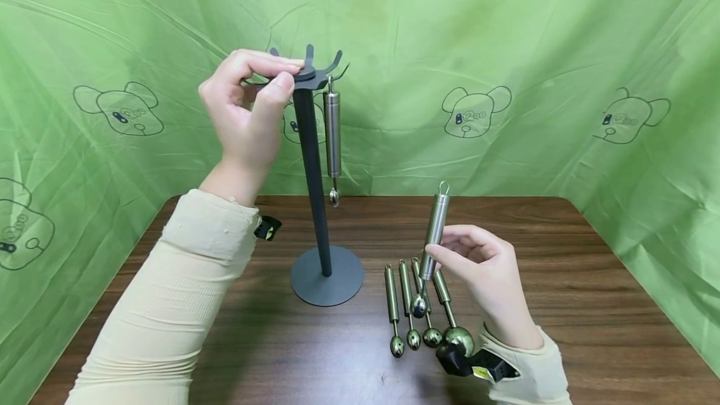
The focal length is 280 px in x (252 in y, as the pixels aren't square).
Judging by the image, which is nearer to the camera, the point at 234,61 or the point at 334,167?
the point at 234,61

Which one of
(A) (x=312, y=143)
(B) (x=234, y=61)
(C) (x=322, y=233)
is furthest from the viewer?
(C) (x=322, y=233)

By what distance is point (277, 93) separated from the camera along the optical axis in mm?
194

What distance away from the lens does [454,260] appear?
0.896 ft

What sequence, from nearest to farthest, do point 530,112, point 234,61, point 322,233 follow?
1. point 234,61
2. point 322,233
3. point 530,112

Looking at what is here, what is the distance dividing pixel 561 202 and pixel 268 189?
72.2cm

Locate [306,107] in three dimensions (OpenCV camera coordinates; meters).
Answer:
(-0.050, -0.098, 0.263)

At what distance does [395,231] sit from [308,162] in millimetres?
362

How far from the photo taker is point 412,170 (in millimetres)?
650

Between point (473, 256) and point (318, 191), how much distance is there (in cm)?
20.0

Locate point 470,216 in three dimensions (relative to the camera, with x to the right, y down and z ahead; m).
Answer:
(0.258, 0.036, 0.667)

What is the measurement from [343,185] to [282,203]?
15.6 centimetres

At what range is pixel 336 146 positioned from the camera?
0.953 feet

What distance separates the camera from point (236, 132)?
0.716 feet

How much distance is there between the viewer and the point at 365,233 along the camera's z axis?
0.614 m

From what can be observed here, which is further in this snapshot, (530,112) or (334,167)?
(530,112)

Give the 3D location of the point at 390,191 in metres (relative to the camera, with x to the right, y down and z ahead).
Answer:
(0.075, -0.029, 0.705)

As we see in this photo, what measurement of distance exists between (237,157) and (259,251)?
372mm

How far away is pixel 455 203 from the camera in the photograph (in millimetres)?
694

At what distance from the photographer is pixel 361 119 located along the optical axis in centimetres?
51.9

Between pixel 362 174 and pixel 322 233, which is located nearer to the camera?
pixel 322 233

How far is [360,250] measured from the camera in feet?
1.920

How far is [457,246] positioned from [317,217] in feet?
0.614
